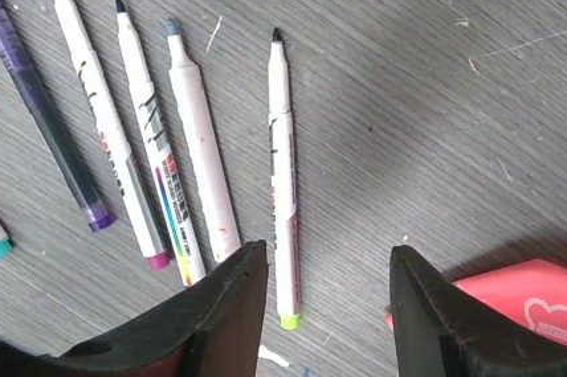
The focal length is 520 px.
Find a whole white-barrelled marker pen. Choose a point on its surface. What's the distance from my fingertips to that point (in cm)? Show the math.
Where the fingertips would meet: pixel (327, 254), depth ~ 14.9 cm
Whole white-barrelled marker pen: pixel (281, 126), depth ~ 22.2 cm
Forward = object depth - fingertip depth = 22.2 - 14.9 = 7.3 cm
Right of the fingertips ~ -2.0 cm
Down from the fingertips ~ -4.6 cm
Straight-line distance = sqrt(forward**2 + right**2 + down**2) = sqrt(7.3**2 + (-2.0)**2 + (-4.6)**2) = 8.9 cm
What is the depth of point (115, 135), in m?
0.22
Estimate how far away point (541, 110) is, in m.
0.22
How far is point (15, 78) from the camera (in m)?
0.22
